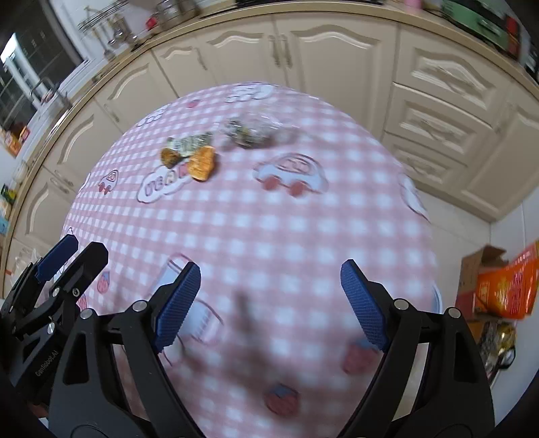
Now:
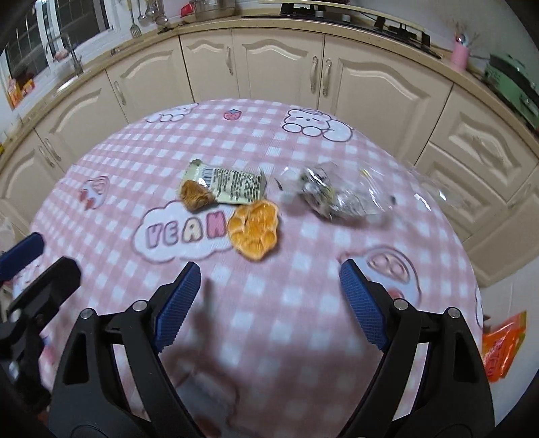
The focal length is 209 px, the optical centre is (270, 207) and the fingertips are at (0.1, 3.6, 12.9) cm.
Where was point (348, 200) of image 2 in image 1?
[258, 130]
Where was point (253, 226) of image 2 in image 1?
[202, 162]
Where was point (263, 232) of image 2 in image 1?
[207, 164]
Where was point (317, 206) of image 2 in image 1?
[237, 140]
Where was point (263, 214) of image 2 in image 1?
[207, 154]
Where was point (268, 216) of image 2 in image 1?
[210, 154]
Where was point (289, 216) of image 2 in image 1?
[224, 152]
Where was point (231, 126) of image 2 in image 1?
[192, 111]
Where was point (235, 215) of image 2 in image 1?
[191, 159]
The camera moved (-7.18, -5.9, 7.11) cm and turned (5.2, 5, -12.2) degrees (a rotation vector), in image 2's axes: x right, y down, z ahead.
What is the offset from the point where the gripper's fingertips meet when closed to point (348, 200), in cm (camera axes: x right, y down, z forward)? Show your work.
Match in image 1: (258, 130)
Lens distortion: small
Without the rotation = (258, 130) rotated by (-5.2, -5, 12.2) degrees = (255, 148)
Parallax in x = 255 − 348 = -93 px
Pixels from centre = 255 − 270 = -15 px
Depth = (focal length × move right − pixels from centre × move ahead) ÷ parallax = (209 × (-7.18) − (-15) × 7.11) ÷ (-93) = (-1500.62 − (-106.65)) ÷ (-93) = -1393.97 ÷ (-93) = 15.0 cm
Right of the camera ≈ 5.9 cm
Down from the camera ≈ -0.6 cm
From the fingertips = (right, down, depth) − fingertips = (5.9, -0.6, 15.0) − (0.1, 3.6, 12.9) = (5.8, -4.2, 2.1) cm
Is that point where the fingertips would close? no
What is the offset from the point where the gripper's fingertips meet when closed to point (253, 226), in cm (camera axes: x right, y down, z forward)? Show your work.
Match in image 1: (202, 162)
Lens distortion: too large to triangulate
Estimated depth ≈ 13.8 cm
Right of the camera = (x − centre x) × depth ÷ focal length = (253 − 270) × 13.8 ÷ 209 = -1.1 cm
Down from the camera = (y − centre y) × depth ÷ focal length = (226 − 207) × 13.8 ÷ 209 = 1.3 cm
From the fingertips = (right, down, depth) − fingertips = (-1.1, 1.3, 13.8) − (0.1, 3.6, 12.9) = (-1.2, -2.3, 0.9) cm
Is that point where the fingertips would close? no
